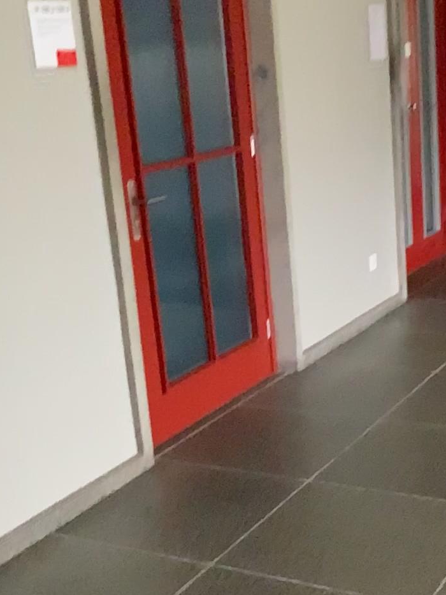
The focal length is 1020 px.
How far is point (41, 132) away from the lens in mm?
3390

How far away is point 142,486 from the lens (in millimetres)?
3676

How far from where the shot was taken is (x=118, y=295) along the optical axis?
3758mm

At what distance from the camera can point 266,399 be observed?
14.8ft

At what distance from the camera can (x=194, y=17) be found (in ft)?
14.0

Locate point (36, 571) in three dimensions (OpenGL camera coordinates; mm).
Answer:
(-573, -845, -3102)

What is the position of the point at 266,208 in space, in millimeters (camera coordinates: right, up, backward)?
(202, 411, -4753)

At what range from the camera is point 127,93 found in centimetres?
380

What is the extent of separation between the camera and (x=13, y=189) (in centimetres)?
327

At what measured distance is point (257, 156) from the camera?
4708 millimetres

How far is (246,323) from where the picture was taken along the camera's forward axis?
475 cm

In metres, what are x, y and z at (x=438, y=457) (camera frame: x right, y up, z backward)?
(0.79, -0.59, -3.68)
